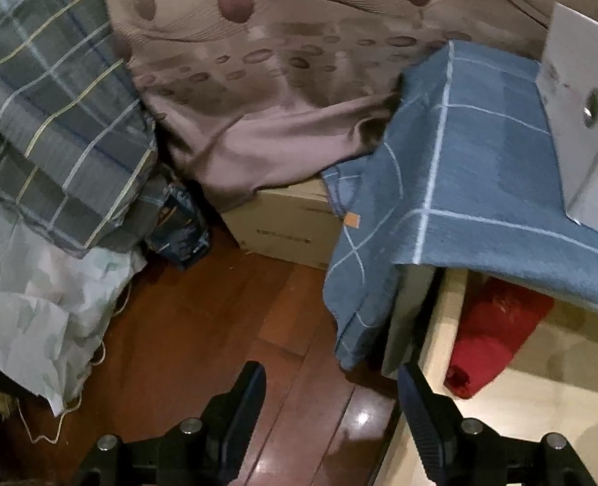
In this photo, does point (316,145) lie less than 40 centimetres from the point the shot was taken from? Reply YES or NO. NO
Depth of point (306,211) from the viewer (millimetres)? I'd say 505 millimetres.
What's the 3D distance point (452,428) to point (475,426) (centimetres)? Best guess: 0.7 centimetres.
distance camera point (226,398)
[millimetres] Point (226,398) sits about 85 millimetres away.
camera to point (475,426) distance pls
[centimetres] It's about 6.1 centimetres away.
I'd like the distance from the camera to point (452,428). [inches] About 2.5 inches from the camera.
